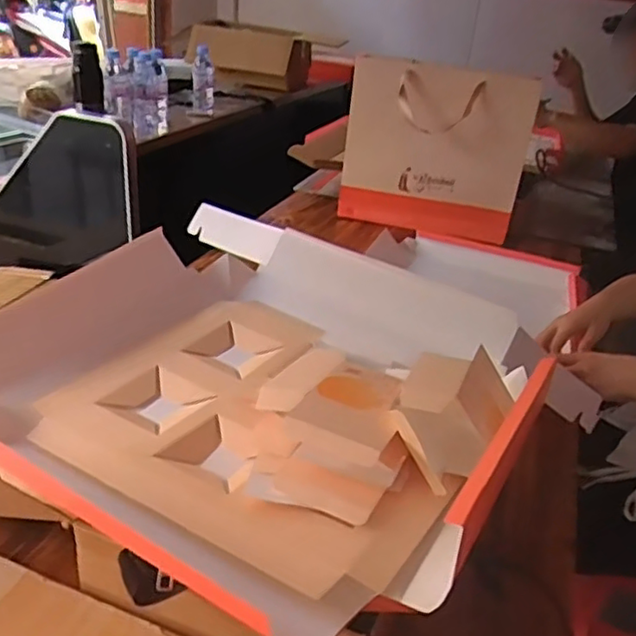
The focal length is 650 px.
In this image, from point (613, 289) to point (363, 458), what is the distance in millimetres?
946

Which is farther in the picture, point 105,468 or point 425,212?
point 425,212

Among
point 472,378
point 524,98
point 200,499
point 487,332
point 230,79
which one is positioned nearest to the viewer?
point 200,499

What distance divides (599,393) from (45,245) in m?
1.76

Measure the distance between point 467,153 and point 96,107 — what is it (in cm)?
94.4

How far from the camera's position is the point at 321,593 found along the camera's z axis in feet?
1.50

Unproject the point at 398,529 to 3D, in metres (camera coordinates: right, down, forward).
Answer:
(0.063, 0.166, 0.508)

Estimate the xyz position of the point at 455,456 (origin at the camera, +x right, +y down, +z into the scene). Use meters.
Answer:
(0.124, 0.124, 0.581)

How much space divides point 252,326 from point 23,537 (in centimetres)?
34.3

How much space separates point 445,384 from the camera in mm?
592

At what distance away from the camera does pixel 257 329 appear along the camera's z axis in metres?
0.81

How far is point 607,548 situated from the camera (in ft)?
3.70

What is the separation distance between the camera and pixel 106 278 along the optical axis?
0.80 metres

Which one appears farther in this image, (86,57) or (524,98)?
(86,57)

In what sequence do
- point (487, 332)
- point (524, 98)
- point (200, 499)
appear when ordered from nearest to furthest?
point (200, 499)
point (487, 332)
point (524, 98)

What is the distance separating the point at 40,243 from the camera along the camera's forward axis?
206.3cm

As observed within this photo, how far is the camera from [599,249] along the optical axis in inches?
66.08

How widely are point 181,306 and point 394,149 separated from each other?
741 millimetres

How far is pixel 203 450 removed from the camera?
62.8cm

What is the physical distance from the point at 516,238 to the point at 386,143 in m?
0.58

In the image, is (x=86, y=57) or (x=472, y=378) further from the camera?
(x=86, y=57)

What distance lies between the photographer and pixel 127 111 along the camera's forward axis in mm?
1731

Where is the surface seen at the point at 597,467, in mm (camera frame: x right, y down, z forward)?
(543, 289, 1258)
